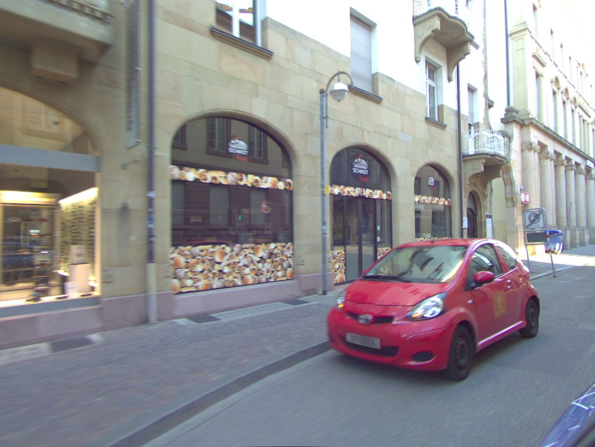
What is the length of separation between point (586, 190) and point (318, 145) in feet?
101

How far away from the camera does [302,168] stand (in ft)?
27.6

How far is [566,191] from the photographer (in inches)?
1011

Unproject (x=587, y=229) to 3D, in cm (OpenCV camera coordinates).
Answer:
(2266, 46, 2951)

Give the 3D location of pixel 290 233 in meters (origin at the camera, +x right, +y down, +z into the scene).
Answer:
(-0.17, 0.23, 8.56)

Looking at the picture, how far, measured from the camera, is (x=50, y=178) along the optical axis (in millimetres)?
10167

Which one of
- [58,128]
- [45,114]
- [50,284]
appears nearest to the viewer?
[50,284]

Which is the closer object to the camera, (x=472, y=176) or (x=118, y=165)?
(x=118, y=165)

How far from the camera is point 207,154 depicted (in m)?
11.2

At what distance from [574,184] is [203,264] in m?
30.7

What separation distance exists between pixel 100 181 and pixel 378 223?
305 inches

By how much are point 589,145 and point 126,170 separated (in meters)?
39.0

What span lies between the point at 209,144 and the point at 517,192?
17.3 metres

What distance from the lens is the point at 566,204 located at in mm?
25661

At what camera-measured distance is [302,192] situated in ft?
27.6

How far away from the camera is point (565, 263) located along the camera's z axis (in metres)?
16.4

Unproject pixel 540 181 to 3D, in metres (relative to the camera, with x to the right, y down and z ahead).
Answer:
(13.69, -2.27, 21.15)

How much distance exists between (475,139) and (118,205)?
14.8 m

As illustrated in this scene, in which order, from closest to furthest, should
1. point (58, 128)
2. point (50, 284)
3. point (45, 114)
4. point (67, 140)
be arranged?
point (50, 284)
point (45, 114)
point (58, 128)
point (67, 140)

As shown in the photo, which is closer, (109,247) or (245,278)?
(109,247)

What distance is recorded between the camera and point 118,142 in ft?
18.7

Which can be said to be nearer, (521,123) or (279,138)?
(279,138)

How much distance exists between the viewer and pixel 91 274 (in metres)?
6.07
